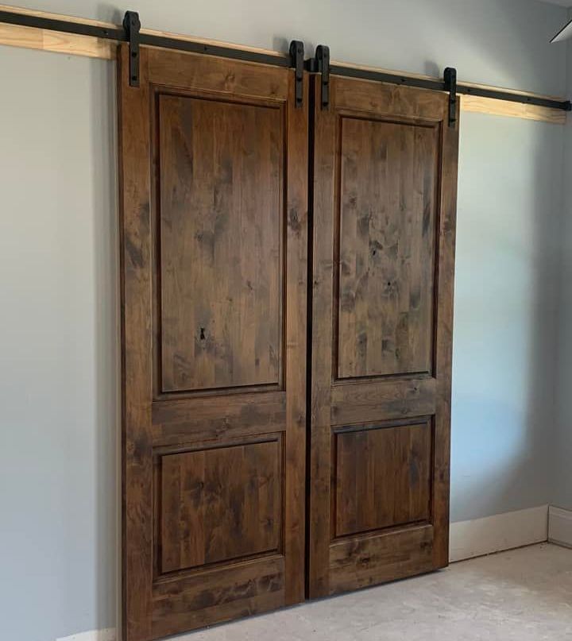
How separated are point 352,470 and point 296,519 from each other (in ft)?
1.11

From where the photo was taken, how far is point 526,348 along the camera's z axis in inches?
152

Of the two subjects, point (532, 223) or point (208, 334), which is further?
point (532, 223)

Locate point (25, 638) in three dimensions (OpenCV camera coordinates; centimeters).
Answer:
(-95, 115, 266)

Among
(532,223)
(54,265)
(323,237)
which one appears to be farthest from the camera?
(532,223)

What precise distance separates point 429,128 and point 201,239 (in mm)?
1255

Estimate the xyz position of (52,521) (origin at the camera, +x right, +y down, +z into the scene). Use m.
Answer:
(-0.85, 0.73, 2.68)

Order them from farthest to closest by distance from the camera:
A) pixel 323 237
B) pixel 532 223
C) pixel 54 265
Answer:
pixel 532 223, pixel 323 237, pixel 54 265

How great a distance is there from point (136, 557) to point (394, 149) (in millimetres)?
2034

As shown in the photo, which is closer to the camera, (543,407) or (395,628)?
(395,628)

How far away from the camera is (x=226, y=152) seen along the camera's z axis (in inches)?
114

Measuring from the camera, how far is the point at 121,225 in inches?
106

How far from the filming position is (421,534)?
348 cm

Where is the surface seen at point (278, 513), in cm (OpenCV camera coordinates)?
(-3, 82, 311)

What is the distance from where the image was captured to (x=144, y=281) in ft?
9.01

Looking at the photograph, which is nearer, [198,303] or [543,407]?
[198,303]

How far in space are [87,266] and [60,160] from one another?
39cm

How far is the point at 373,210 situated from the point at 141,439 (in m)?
1.41

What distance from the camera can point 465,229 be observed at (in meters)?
3.60

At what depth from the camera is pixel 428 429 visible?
11.4 feet

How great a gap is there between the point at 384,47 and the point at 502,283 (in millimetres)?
1317

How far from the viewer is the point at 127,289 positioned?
8.92 feet

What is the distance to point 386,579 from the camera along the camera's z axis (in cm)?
339
